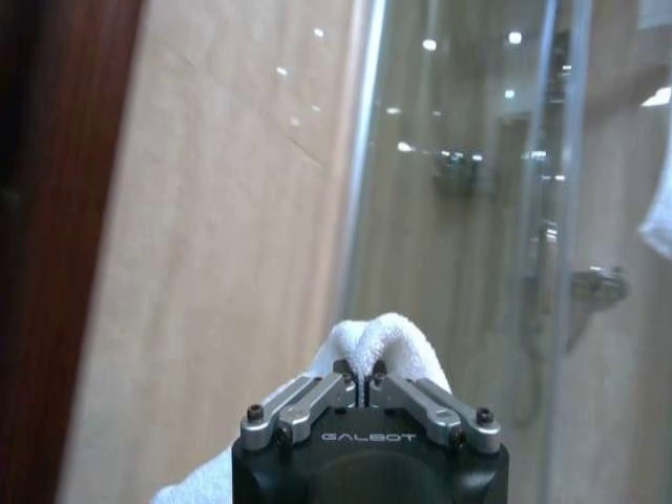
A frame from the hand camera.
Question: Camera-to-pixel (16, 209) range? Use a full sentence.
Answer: Measured from the camera, pixel (16, 209) is 33.2 cm away.

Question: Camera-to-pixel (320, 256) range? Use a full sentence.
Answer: Measured from the camera, pixel (320, 256) is 73.4 cm away.

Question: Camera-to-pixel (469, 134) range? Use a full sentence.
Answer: Measured from the camera, pixel (469, 134) is 72.5 cm away.

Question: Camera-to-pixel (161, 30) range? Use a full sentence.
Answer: Measured from the camera, pixel (161, 30) is 41.6 cm away.

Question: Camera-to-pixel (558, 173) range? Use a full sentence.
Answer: Measured from the camera, pixel (558, 173) is 62.3 cm away.

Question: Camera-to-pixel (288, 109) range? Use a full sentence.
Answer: Measured from the camera, pixel (288, 109) is 61.9 cm away.

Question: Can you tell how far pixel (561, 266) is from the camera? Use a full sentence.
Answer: Pixel (561, 266) has a depth from the camera of 60.7 cm.

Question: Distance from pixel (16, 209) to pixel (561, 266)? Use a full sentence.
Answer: Measured in 3D, the distance from pixel (561, 266) to pixel (16, 209) is 76.3 cm.

